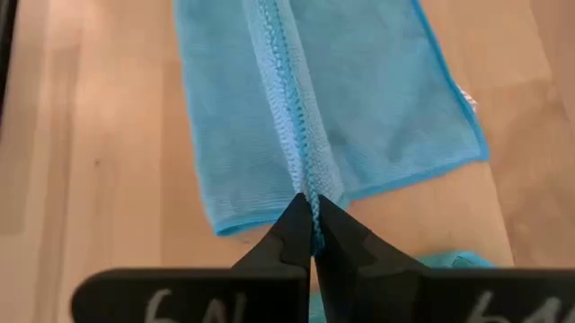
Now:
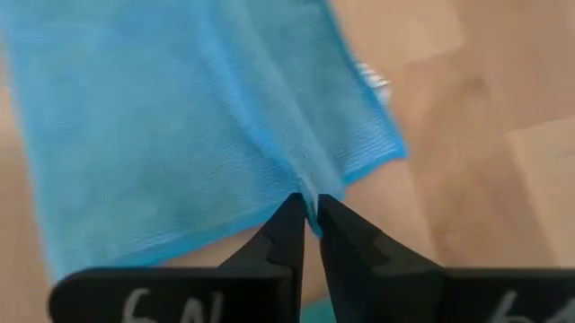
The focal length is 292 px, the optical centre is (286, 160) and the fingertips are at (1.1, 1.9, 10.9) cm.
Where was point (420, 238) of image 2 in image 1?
[494, 226]
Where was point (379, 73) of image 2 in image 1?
[471, 93]
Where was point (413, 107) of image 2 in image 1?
[499, 122]
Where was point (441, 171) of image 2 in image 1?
[518, 175]
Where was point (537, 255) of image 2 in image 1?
out of view
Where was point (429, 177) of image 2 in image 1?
[507, 178]
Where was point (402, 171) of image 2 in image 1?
[484, 171]
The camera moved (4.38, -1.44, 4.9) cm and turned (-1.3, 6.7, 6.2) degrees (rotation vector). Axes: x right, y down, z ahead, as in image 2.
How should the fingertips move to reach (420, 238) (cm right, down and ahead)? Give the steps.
Same point in image 1: (494, 226)
Lens distortion: small
Corrected for the turn = (494, 226) rotated by (1.3, -6.7, -6.2) degrees = (451, 195)
Disparity in y = 195 - 238 = -43 px
Pixels from centre = 195 - 160 = 35 px
Depth = (focal length * move down - pixels from centre * move ahead) / disparity = (292 * (-1.44) - 35 * 4.9) / (-43) = (-420.48 - 171.5) / (-43) = -591.98 / (-43) = 13.8 cm
Right of the camera = (x - centre x) * depth / focal length = (420 - 286) * 13.8 / 292 = 6.3 cm
Down from the camera = (y - centre y) * depth / focal length = (238 - 160) * 13.8 / 292 = 3.7 cm
Offset = (right, down, depth) - fingertips = (6.3, 3.7, 13.8) - (1.1, 1.9, 10.9) = (5.2, 1.8, 2.9) cm
Between the fingers? no
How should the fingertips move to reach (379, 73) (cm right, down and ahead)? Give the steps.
Same point in image 1: (471, 93)
Lens distortion: small
Corrected for the turn = (471, 93) rotated by (1.3, -6.7, -6.2) degrees = (419, 74)
Disparity in x = 419 - 379 = 40 px
Pixels from centre = 419 - 286 = 133 px
Depth = (focal length * move right - pixels from centre * move ahead) / disparity = (292 * 4.38 - 133 * 4.9) / 40 = (1278.96 - 651.7) / 40 = 627.26 / 40 = 15.7 cm
Right of the camera = (x - centre x) * depth / focal length = (379 - 286) * 15.7 / 292 = 5.0 cm
Down from the camera = (y - centre y) * depth / focal length = (73 - 160) * 15.7 / 292 = -4.7 cm
Offset = (right, down, depth) - fingertips = (5.0, -4.7, 15.7) - (1.1, 1.9, 10.9) = (3.9, -6.6, 4.8) cm
Between the fingers? no
